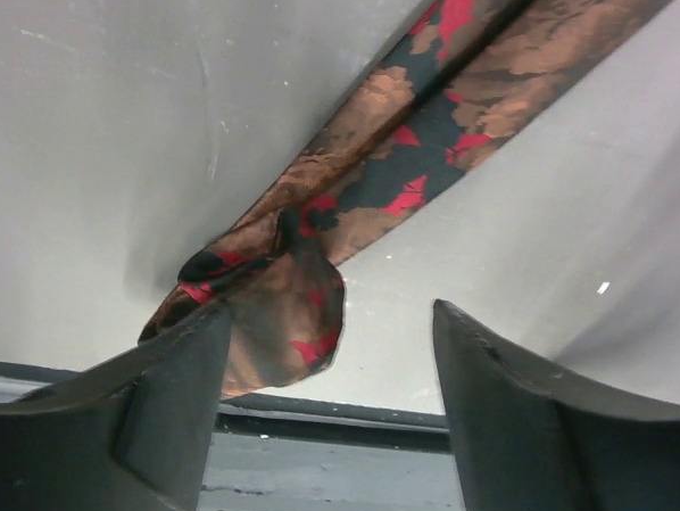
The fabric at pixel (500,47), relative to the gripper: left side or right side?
The fabric at pixel (500,47)? right.
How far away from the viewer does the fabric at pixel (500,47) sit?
Somewhere near 141 mm.
